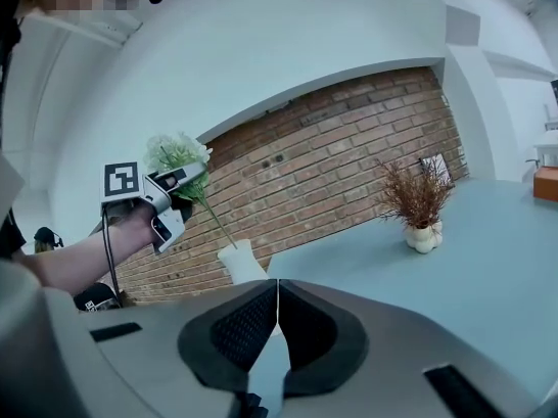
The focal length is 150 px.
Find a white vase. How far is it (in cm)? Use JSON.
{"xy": [241, 262], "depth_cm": 30.8}
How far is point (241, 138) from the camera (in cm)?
71.5
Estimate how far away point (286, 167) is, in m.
0.72
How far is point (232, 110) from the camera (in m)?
0.57
